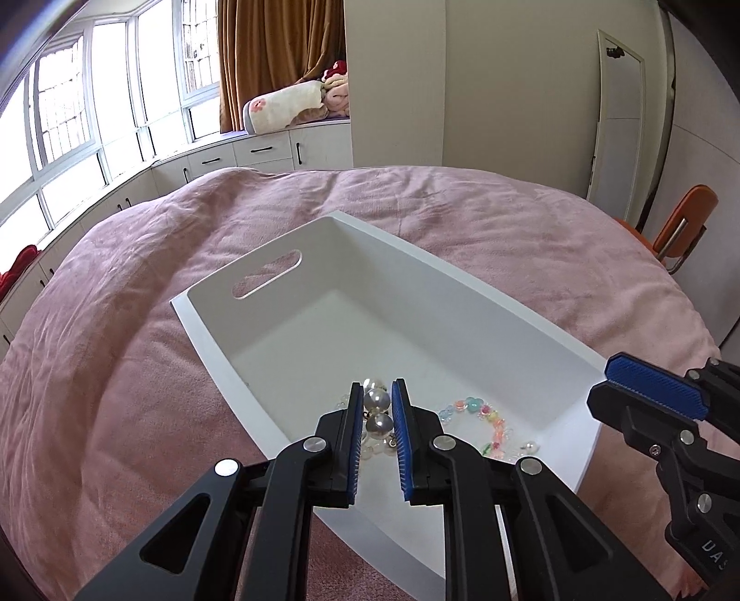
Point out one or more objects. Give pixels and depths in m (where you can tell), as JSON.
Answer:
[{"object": "orange chair", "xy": [680, 226]}, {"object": "colourful bead bracelet", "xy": [482, 413]}, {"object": "white tray", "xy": [463, 296], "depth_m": 0.206}, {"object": "pearl earring", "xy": [377, 409], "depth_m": 0.121}]

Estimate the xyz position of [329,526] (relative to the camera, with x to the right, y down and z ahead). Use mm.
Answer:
(-18, 87, 95)

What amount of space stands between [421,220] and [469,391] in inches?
11.89

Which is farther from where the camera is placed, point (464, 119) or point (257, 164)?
point (257, 164)

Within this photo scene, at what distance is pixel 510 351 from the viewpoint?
199mm

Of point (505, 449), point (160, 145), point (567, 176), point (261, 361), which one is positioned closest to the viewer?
point (505, 449)

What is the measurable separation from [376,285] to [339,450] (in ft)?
0.70

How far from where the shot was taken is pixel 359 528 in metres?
0.10

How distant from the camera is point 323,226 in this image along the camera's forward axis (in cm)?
27.3

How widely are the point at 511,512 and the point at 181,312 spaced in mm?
228

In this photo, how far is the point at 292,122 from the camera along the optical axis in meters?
1.20

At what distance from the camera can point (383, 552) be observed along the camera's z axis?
0.286ft

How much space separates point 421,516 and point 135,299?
1.400ft

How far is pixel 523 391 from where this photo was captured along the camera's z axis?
0.21 metres

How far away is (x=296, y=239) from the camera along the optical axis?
261mm

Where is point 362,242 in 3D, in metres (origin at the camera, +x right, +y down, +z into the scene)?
(-0.009, -0.072, 0.257)

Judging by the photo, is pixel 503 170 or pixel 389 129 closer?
pixel 389 129

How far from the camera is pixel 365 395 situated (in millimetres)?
122
